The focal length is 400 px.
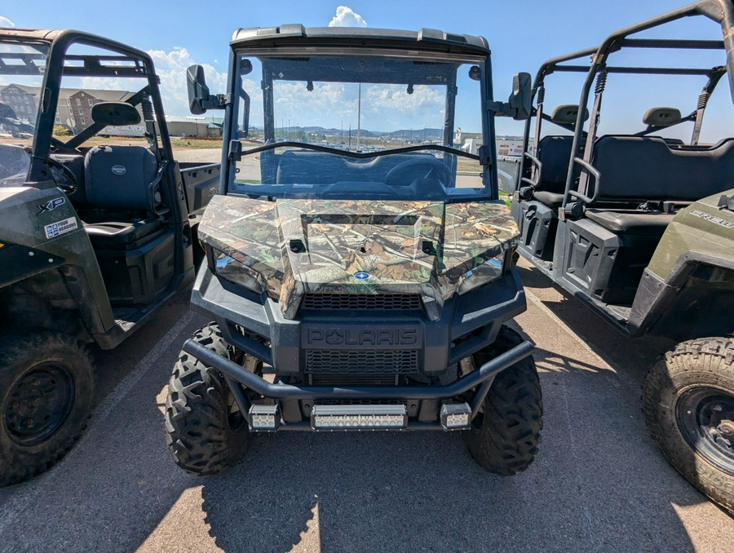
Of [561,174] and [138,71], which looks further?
[561,174]

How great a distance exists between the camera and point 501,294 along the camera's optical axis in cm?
224

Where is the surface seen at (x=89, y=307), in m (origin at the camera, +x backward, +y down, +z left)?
(-2.84, 0.22, 1.98)

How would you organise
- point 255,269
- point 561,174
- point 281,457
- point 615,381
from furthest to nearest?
point 561,174 → point 615,381 → point 281,457 → point 255,269

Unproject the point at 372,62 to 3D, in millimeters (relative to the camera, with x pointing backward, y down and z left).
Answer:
(-2535, -1363, -34)

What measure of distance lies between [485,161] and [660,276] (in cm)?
150

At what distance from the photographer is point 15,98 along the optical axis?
114 inches

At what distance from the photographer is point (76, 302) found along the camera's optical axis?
9.18 feet

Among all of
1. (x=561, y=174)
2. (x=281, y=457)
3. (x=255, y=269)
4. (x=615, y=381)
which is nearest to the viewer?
(x=255, y=269)

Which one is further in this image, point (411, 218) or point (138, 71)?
point (138, 71)

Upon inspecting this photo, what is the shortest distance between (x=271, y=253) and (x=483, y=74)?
188 centimetres

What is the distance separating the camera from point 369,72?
262 cm

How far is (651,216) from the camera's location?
3.78 m

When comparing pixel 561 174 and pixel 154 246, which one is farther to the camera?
pixel 561 174

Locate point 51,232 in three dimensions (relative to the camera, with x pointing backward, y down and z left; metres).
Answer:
(-2.51, -0.28, 1.99)

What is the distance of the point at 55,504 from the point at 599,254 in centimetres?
441

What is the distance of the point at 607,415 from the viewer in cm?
313

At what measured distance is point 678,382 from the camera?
255 cm

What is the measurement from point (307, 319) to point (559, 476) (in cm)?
196

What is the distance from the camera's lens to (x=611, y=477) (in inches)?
100

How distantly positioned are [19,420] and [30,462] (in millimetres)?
261

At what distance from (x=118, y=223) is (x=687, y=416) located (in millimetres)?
4865

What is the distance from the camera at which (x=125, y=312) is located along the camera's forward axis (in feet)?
11.8
